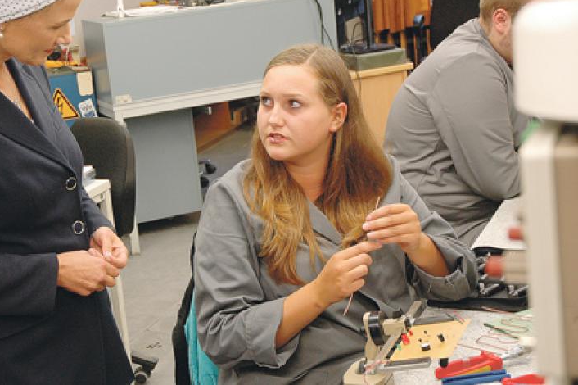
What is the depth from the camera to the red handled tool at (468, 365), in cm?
151.1
